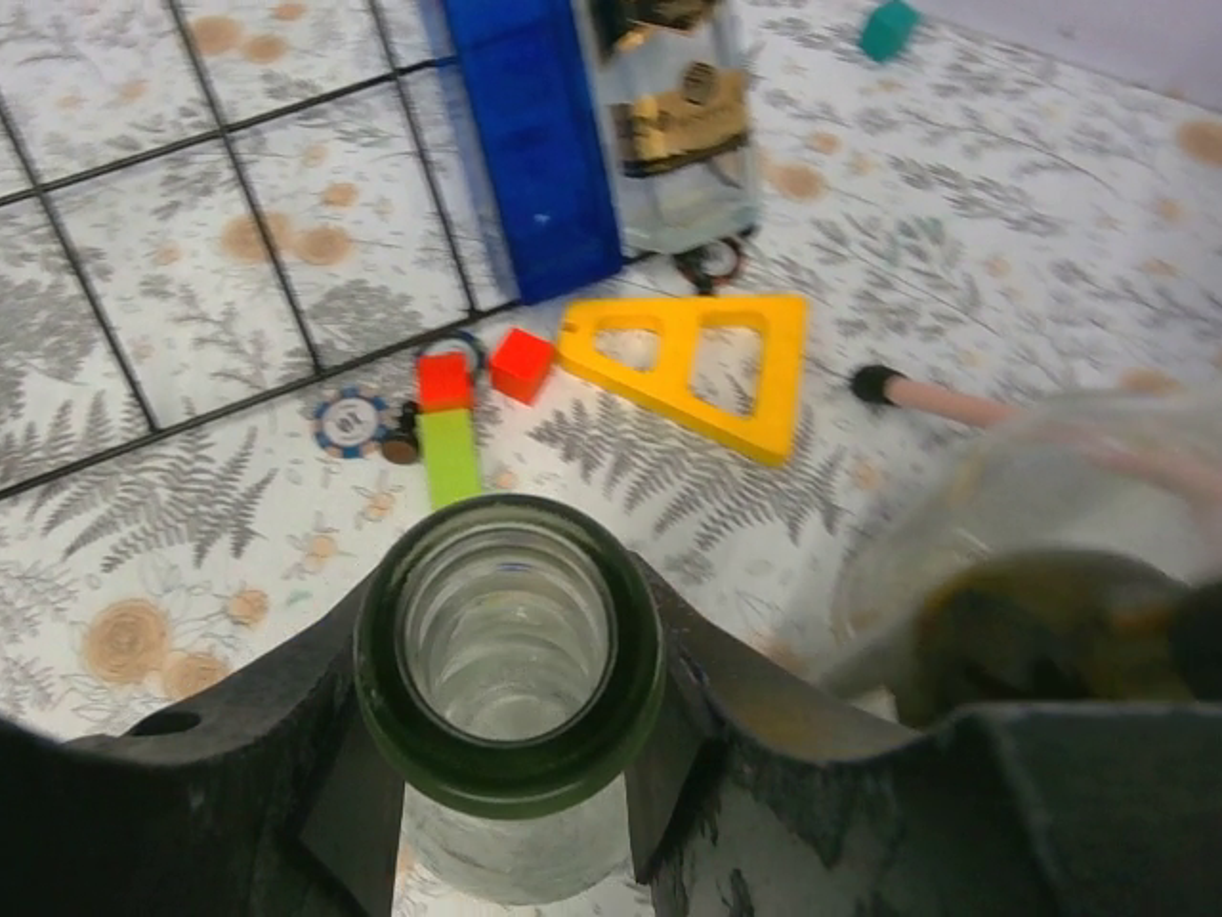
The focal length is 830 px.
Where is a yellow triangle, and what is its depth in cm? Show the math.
Position in the image: (757, 434)
Edges: (585, 379), (800, 379)
Size in the image = 800 - 585 = 215 px
True size ≈ 10.9 cm
Depth = focal length × true size / size in the image = 830 × 10.9 / 215 = 42.1 cm
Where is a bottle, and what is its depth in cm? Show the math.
Position in the image: (661, 42)
Edges: (601, 131), (746, 104)
Size in the image = √((746 - 601)² + (131 - 104)²) = 147 px
True size ≈ 7.3 cm
Depth = focal length × true size / size in the image = 830 × 7.3 / 147 = 41.2 cm
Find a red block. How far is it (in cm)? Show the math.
Position in the image: (520, 363)
Edges: (505, 392), (536, 337)
Size in the image = √((536 - 505)² + (392 - 337)²) = 63 px
True size ≈ 3.2 cm
Depth = focal length × true size / size in the image = 830 × 3.2 / 63 = 42.2 cm
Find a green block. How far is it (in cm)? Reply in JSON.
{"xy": [442, 425], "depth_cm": 41.0}
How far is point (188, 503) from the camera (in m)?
0.41
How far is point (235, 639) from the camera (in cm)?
38.1
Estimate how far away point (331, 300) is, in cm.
46.0
